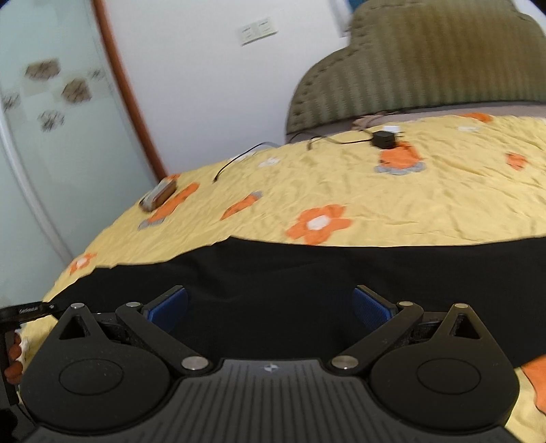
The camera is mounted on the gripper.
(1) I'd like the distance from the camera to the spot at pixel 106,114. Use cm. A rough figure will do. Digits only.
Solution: 96
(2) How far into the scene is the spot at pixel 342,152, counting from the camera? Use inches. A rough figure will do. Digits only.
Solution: 22
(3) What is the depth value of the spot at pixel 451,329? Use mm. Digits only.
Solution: 67
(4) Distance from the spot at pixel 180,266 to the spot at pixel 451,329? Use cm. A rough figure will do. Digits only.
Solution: 35
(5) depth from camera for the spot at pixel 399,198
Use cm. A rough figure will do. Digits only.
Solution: 34
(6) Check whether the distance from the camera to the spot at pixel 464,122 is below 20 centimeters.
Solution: no
